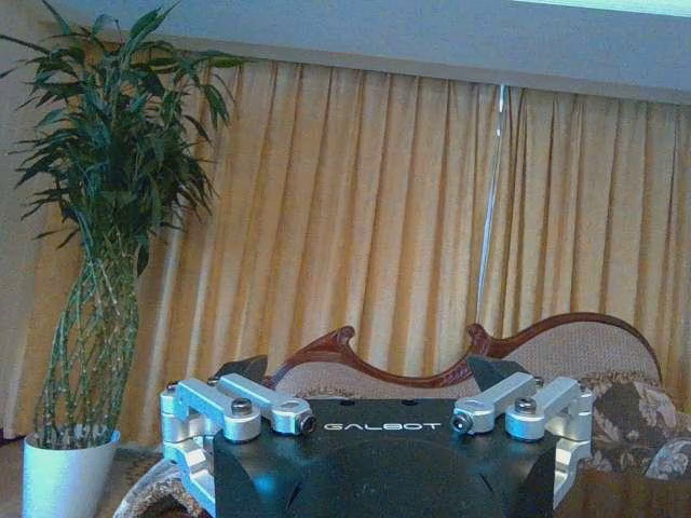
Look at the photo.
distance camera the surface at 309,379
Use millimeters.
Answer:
1720 mm
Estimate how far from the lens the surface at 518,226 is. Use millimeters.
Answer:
2394 mm
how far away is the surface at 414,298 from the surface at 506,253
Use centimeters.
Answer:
57.7 cm
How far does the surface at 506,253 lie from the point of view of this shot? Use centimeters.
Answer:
236.6 cm
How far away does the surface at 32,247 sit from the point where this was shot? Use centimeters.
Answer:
232.1 cm
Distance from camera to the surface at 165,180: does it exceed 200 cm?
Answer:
no
